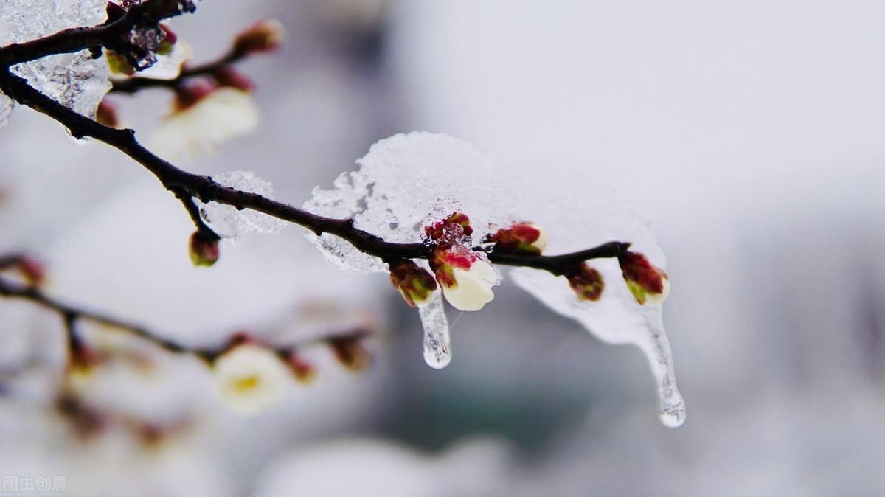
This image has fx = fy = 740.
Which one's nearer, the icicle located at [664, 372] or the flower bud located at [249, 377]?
icicle

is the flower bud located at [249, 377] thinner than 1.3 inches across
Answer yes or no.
yes

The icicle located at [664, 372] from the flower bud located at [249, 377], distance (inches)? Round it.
3

